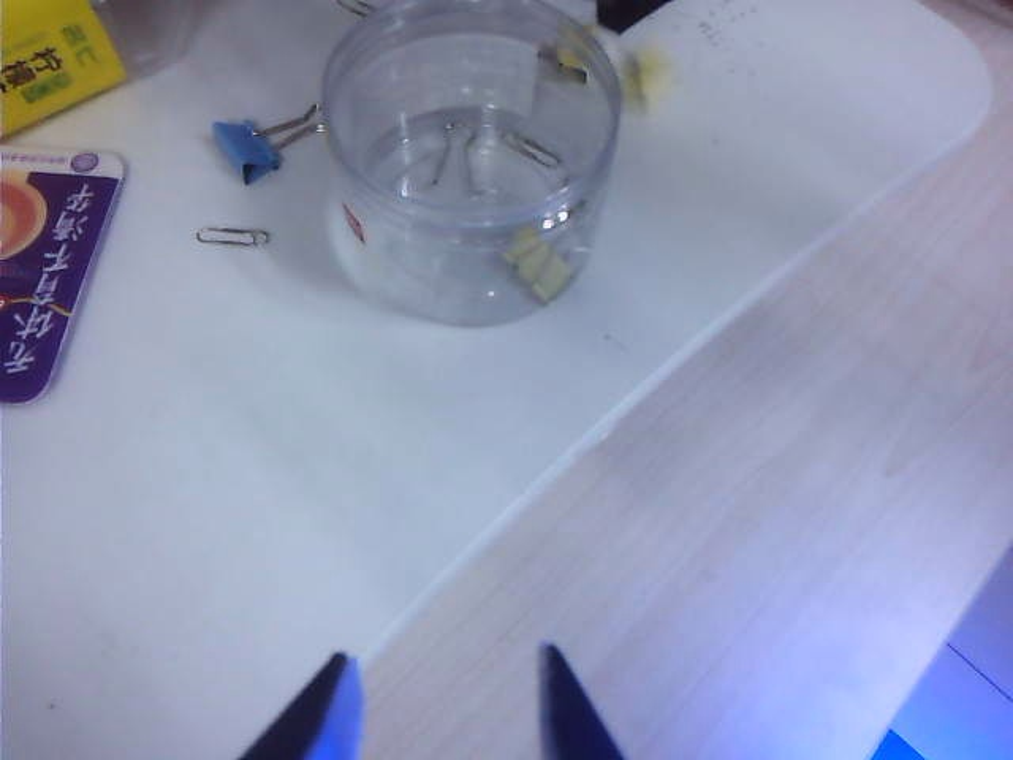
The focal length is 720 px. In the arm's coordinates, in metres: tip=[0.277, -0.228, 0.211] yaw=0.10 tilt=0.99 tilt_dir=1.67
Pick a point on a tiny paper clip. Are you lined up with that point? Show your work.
Tiny paper clip: pixel (235, 238)
Where the gripper would land if lowered straight down: (480, 730)
Offset right in the picture ~ -0.104 m
Offset up in the picture ~ 0.168 m
Picture right, in the arm's axes = (cos(yaw), sin(yaw)) = (cos(0.10), sin(0.10)) = (0.995, 0.100)
Picture up, in the arm's axes = (-sin(yaw), cos(yaw)) = (-0.100, 0.995)
Move = offset right * picture right + offset up * picture up = -0.104 * (0.995, 0.100) + 0.168 * (-0.100, 0.995) = (-0.120, 0.157) m
Goal = tip + move = (0.277, -0.228) + (-0.120, 0.157) = (0.157, -0.071) m
Length of the move = sqrt((-0.120)**2 + 0.157**2) = 0.198 m
Lined up (within 0.02 m)? 0.198 >= 0.02, so no
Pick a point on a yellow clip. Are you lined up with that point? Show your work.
Yellow clip: pixel (538, 263)
Where the gripper would land if lowered straight down: (480, 730)
Offset right in the picture ~ 0.017 m
Offset up in the picture ~ 0.166 m
Picture right, in the arm's axes = (cos(yaw), sin(yaw)) = (cos(0.10), sin(0.10)) = (0.995, 0.100)
Picture up, in the arm's axes = (-sin(yaw), cos(yaw)) = (-0.100, 0.995)
Move = offset right * picture right + offset up * picture up = 0.017 * (0.995, 0.100) + 0.166 * (-0.100, 0.995) = (0.000, 0.167) m
Goal = tip + move = (0.277, -0.228) + (0.000, 0.167) = (0.277, -0.061) m
Length of the move = sqrt(0.000**2 + 0.167**2) = 0.167 m
Lined up (within 0.02 m)? 0.167 >= 0.02, so no
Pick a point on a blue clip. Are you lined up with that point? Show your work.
Blue clip: pixel (244, 149)
Where the gripper would land if lowered straight down: (480, 730)
Offset right in the picture ~ -0.104 m
Offset up in the picture ~ 0.205 m
Picture right, in the arm's axes = (cos(yaw), sin(yaw)) = (cos(0.10), sin(0.10)) = (0.995, 0.100)
Picture up, in the arm's axes = (-sin(yaw), cos(yaw)) = (-0.100, 0.995)
Move = offset right * picture right + offset up * picture up = -0.104 * (0.995, 0.100) + 0.205 * (-0.100, 0.995) = (-0.124, 0.194) m
Goal = tip + move = (0.277, -0.228) + (-0.124, 0.194) = (0.153, -0.034) m
Length of the move = sqrt((-0.124)**2 + 0.194**2) = 0.230 m
Lined up (within 0.02 m)? 0.230 >= 0.02, so no
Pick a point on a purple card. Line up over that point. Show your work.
Purple card: pixel (48, 260)
Where the gripper would land if lowered straight down: (480, 730)
Offset right in the picture ~ -0.168 m
Offset up in the picture ~ 0.151 m
Picture right, in the arm's axes = (cos(yaw), sin(yaw)) = (cos(0.10), sin(0.10)) = (0.995, 0.100)
Picture up, in the arm's axes = (-sin(yaw), cos(yaw)) = (-0.100, 0.995)
Move = offset right * picture right + offset up * picture up = -0.168 * (0.995, 0.100) + 0.151 * (-0.100, 0.995) = (-0.182, 0.133) m
Goal = tip + move = (0.277, -0.228) + (-0.182, 0.133) = (0.095, -0.095) m
Length of the move = sqrt((-0.182)**2 + 0.133**2) = 0.225 m
Lined up already (within 0.02 m)? 0.225 >= 0.02, so no
